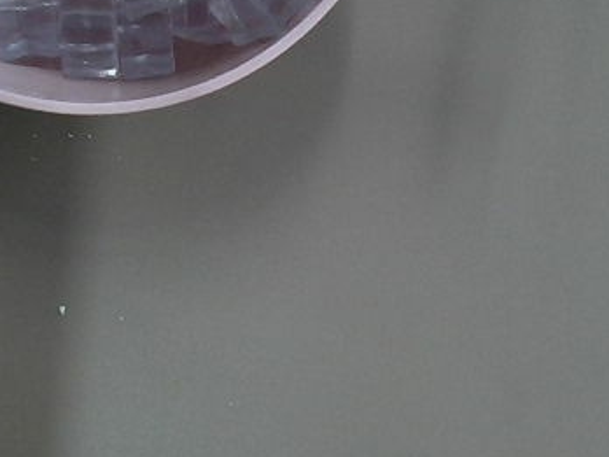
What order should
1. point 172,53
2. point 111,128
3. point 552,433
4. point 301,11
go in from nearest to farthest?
point 301,11 → point 172,53 → point 111,128 → point 552,433

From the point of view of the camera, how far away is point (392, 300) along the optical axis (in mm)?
357

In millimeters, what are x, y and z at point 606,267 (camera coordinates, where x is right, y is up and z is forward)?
(134, -17, 366)

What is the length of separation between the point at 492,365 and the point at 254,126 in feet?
0.49

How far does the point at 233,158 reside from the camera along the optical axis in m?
0.35

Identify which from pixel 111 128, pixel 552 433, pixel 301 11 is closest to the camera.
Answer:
pixel 301 11

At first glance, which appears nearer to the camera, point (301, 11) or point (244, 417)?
point (301, 11)

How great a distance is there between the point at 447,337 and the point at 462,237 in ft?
0.15

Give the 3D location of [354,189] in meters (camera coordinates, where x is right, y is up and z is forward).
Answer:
(0.021, 0.017, 0.352)

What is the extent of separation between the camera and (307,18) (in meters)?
0.25

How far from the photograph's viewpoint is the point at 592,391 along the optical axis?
37.0cm

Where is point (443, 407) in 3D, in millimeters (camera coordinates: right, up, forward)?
(62, -80, 363)

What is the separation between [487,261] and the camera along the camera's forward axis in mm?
360

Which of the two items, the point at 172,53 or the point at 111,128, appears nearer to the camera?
the point at 172,53

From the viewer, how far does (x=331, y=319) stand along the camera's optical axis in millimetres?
355

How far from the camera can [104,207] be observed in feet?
1.12

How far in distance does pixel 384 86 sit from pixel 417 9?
35 millimetres

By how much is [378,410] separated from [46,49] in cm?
20.5

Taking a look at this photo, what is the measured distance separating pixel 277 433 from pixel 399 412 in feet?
0.18

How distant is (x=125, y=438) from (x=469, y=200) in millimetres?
183

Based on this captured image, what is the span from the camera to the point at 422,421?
36.3 cm

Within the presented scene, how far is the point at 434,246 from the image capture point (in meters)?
0.36

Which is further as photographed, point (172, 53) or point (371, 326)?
point (371, 326)
